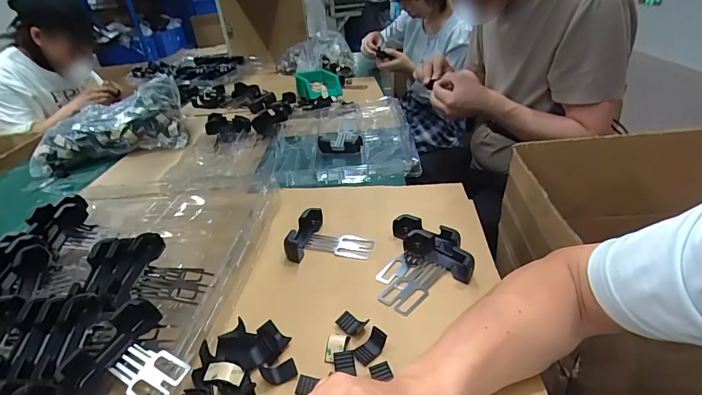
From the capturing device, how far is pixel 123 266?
468 millimetres

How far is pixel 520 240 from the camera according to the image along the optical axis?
73.4 cm

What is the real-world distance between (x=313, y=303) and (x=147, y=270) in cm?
20.9

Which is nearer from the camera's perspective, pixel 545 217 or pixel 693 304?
pixel 693 304

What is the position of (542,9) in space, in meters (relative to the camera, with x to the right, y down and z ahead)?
(0.381, -0.373, 0.780)

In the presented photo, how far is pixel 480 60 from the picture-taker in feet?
3.371

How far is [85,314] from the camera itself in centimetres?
41.9

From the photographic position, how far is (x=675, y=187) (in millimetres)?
813

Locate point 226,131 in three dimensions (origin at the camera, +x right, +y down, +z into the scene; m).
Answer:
(-0.313, -0.164, 0.986)

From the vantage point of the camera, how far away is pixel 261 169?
0.811 meters

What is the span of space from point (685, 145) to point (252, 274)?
34.02 inches

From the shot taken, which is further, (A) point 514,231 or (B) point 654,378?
(A) point 514,231

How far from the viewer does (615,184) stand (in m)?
0.828

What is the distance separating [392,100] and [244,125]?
38.3 centimetres

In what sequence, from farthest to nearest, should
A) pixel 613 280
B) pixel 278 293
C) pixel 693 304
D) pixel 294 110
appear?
1. pixel 294 110
2. pixel 278 293
3. pixel 613 280
4. pixel 693 304

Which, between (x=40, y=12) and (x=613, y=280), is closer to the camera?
(x=613, y=280)

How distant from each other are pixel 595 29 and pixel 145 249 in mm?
826

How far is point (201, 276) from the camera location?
1.569 ft

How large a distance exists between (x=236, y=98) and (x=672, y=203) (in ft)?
3.813

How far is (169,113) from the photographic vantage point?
987 mm

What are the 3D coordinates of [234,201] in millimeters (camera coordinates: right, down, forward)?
(-206, 7, 699)

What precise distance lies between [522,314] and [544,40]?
2.200 ft

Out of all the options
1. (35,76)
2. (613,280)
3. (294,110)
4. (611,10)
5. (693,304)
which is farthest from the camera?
(35,76)
